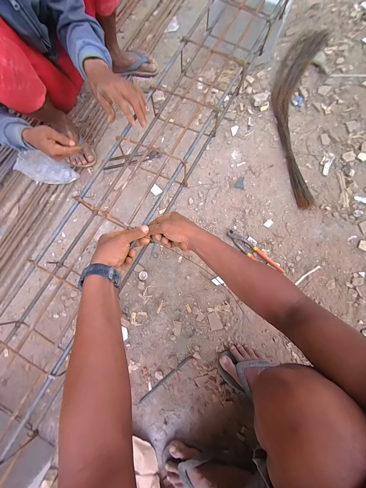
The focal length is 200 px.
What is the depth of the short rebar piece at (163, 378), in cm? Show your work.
Edges: (137, 403), (191, 355)
True span ≈ 21.9 cm
Span in pixels = √((191 − 137)² + (403 − 355)²) = 72 px
Depth = focal length × true span / span in pixels = 200 × 21.9 / 72 = 60.8 cm
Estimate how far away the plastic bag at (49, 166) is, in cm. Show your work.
Edges: (17, 154), (78, 178)
True span ≈ 25.6 cm
Span in pixels = √((78 − 17)² + (178 − 154)²) = 66 px
Depth = focal length × true span / span in pixels = 200 × 25.6 / 66 = 77.6 cm
